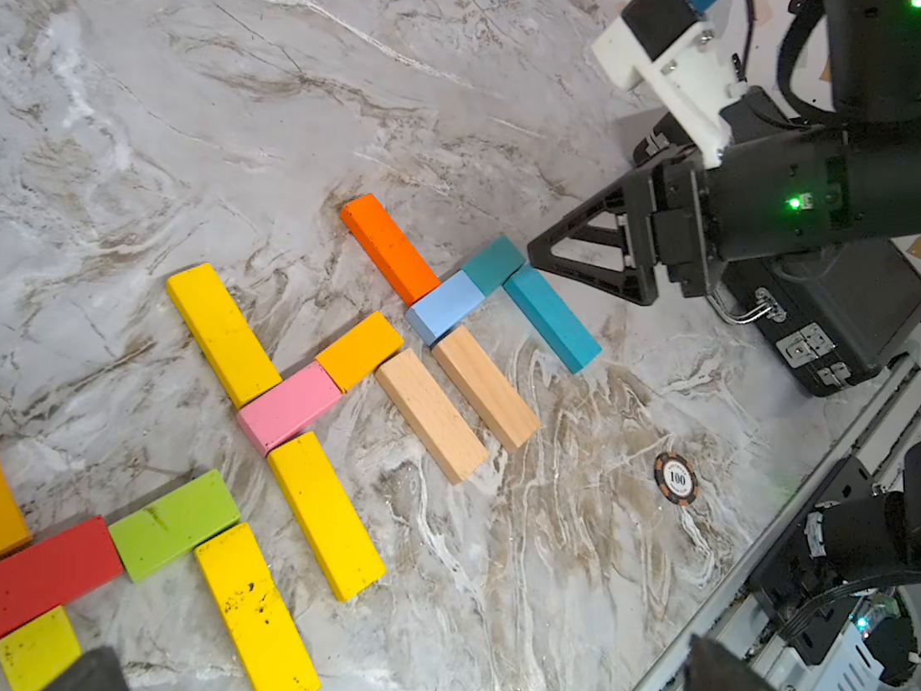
Along the gripper's pointing direction, would the building blocks at (x=218, y=336) lie beyond a 40 cm advance?
=> no
Tell me the sideways distance I'd have to cover to line up with the building blocks at (x=218, y=336). [centimeters]
=> 11 cm to the left
